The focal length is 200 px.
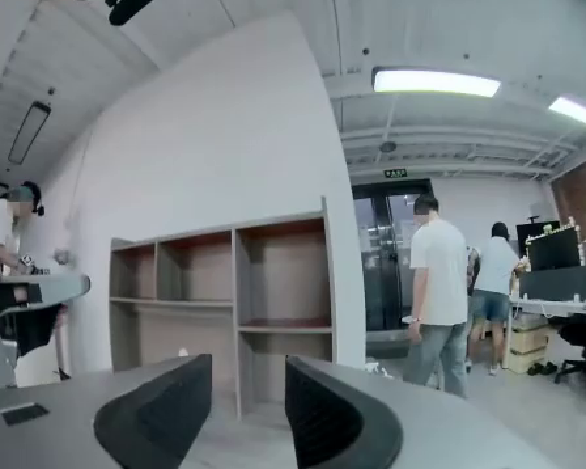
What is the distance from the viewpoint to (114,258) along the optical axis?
63.1 centimetres

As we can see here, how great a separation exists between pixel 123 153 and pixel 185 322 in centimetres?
116.6

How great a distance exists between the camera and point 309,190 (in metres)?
0.681

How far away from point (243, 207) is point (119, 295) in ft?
2.229

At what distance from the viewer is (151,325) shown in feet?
2.130

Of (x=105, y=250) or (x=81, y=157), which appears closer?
(x=105, y=250)

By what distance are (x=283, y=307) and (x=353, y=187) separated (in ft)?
11.624

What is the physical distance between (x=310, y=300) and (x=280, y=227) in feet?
0.807

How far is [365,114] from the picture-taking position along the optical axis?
217.6cm

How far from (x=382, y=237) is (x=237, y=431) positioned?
11.890 feet

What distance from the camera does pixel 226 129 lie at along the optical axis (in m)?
0.810

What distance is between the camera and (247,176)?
73.3 centimetres

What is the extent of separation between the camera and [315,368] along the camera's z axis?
0.085 m

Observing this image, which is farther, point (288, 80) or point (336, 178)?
point (288, 80)

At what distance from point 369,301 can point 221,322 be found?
322.9 centimetres

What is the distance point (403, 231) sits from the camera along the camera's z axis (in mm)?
3472

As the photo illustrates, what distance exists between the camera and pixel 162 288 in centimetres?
57.3

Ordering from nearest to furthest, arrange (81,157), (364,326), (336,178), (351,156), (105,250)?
1. (364,326)
2. (336,178)
3. (105,250)
4. (81,157)
5. (351,156)

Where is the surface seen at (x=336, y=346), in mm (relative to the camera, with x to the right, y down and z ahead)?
(115, 264, 436)

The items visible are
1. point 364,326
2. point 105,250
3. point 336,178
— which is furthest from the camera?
point 105,250

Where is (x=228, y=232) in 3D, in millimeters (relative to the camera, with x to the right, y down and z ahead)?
(-195, -8, 576)

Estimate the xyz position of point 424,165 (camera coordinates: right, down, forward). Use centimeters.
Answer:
(224.8, -117.7, 313.1)
